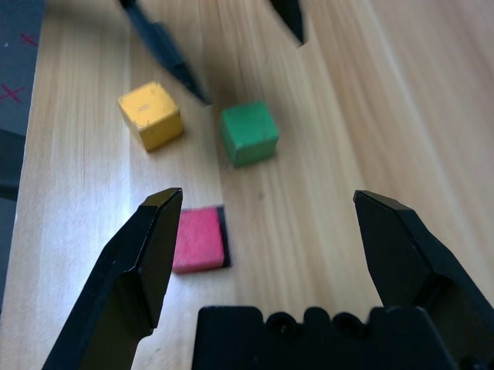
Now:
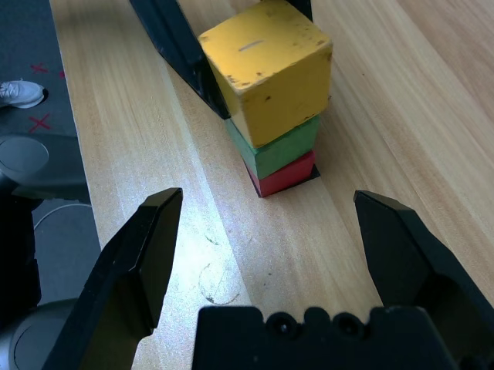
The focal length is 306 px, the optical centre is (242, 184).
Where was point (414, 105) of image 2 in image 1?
[331, 223]
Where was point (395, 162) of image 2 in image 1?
[300, 272]
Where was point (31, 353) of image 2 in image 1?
out of view
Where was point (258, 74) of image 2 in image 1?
hidden
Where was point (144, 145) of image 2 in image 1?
[84, 190]
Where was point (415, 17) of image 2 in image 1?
[356, 145]
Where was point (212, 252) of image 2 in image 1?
hidden
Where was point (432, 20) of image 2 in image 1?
[369, 152]
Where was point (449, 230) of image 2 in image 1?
hidden
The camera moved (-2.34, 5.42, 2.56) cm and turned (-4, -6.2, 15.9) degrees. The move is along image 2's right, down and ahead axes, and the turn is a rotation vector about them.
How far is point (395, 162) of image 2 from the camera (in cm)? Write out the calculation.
Same point in image 1: (300, 272)
Lens distortion: small
Without the rotation = (300, 272) rotated by (4, 6.2, -15.9) degrees = (353, 228)
Parallax in y = 228 - 162 = 66 px
Pixels from centre = 228 - 184 = 44 px
Depth = (focal length · move down - pixels from centre · move ahead) / parallax = (306 · 5.42 - 44 · 2.56) / 66 = (1658.52 - 112.64) / 66 = 1545.88 / 66 = 23.4 cm
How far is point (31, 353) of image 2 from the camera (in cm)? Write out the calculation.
Same point in image 1: out of view, so can't triangulate
Depth by eye ≈ 31.9 cm
